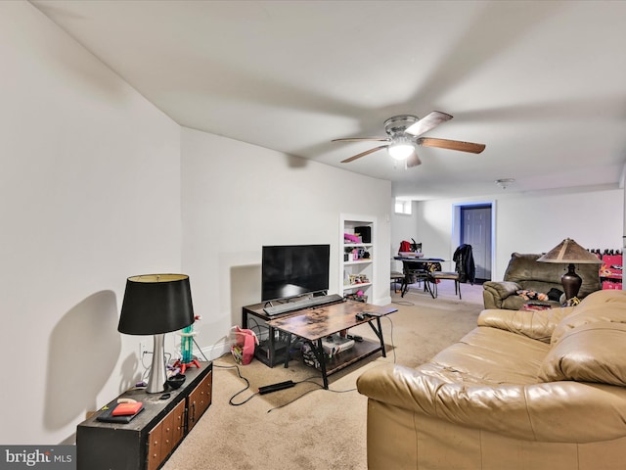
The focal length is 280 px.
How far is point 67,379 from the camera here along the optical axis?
1419 millimetres

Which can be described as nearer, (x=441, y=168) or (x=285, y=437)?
(x=285, y=437)

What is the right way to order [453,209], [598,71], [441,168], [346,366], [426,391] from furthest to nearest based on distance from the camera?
[453,209] > [441,168] > [346,366] > [598,71] > [426,391]

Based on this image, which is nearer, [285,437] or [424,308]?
[285,437]

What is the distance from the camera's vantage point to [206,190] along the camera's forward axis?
282cm

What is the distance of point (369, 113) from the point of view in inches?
90.5

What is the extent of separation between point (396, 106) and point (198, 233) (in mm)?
2119

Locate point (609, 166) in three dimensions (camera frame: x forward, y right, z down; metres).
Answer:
(3.98, 4.24, -0.97)

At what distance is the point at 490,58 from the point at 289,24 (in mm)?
1124

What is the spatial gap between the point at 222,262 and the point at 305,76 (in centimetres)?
195

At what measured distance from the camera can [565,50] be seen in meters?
1.48

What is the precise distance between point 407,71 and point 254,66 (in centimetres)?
93

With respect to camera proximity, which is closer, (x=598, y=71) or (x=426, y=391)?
(x=426, y=391)

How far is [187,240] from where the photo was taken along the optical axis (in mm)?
2668

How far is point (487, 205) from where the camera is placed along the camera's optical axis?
23.7 feet

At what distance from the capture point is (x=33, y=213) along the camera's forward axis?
4.04ft

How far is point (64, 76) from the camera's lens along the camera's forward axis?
139cm

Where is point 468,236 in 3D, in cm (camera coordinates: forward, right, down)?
(775, 432, 4)

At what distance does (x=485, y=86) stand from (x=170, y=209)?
2.59m

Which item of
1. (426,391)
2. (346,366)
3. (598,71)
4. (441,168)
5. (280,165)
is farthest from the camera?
(441,168)

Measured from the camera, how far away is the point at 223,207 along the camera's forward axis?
2.94 meters

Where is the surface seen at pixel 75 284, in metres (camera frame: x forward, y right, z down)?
(1.47, -1.25, 0.26)

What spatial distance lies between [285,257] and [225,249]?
0.64 meters
